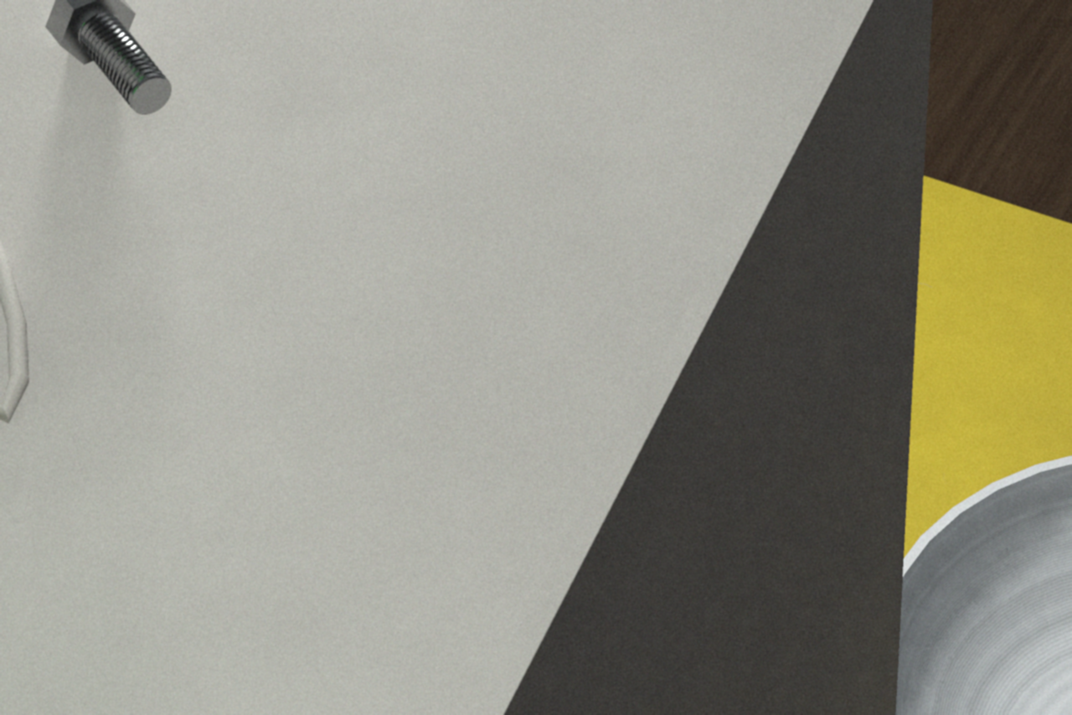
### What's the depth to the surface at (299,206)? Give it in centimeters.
Depth: 56.0 cm.

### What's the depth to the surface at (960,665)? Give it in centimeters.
The depth is 102.2 cm.

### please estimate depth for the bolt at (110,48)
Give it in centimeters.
Around 57.5 cm.

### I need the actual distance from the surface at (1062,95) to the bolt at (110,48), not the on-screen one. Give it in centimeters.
Straight line: 204.0 cm.

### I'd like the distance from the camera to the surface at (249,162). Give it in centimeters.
56.7 cm from the camera.

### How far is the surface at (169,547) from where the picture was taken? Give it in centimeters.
About 51.1 cm.

